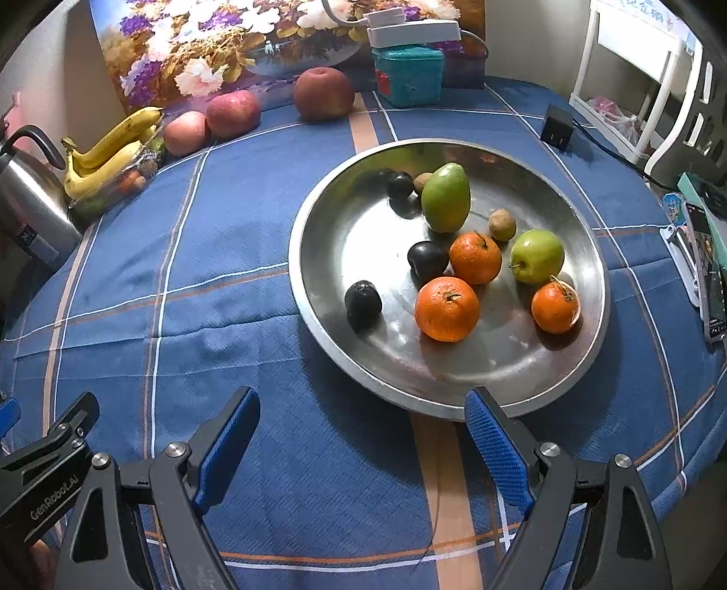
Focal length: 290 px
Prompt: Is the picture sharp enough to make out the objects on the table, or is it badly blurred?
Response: Sharp enough, objects are clear

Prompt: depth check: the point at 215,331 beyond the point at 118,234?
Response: no

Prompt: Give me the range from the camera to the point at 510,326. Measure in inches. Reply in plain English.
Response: Maybe 7.2 inches.

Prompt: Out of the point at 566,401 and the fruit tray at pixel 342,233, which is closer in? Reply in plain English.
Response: The point at 566,401, by the look of it.

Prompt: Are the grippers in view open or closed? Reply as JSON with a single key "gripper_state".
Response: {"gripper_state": "open"}

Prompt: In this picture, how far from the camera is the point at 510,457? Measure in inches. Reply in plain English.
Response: I'd estimate 2.6 inches.

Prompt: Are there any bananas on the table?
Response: Yes, at the left

